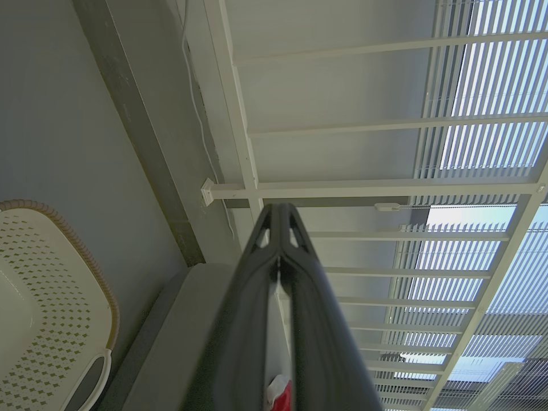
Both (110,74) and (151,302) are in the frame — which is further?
(151,302)

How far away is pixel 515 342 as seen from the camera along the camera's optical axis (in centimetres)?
138.3

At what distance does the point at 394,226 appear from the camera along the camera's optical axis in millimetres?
1090

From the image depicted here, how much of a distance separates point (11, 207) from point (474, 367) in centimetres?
212.1

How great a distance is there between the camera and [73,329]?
0.432 metres

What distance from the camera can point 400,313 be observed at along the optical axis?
1.278 m

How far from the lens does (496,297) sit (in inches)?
47.53

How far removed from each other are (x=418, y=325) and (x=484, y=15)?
1219 millimetres

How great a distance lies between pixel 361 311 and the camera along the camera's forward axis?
1311mm

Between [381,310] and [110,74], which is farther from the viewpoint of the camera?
[381,310]

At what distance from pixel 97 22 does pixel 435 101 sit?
2.708 ft

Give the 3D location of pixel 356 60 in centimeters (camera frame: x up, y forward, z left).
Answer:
(43.8, 82.5, -25.0)

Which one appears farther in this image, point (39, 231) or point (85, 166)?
point (85, 166)

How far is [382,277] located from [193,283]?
813 millimetres

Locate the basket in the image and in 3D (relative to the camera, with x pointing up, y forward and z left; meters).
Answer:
(5, 308), at (-0.154, 0.391, 0.398)

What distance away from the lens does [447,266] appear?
106.6 cm

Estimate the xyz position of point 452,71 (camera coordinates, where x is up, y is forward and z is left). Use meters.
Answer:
(0.350, 0.706, -0.466)

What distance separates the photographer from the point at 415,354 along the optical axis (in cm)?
146.2
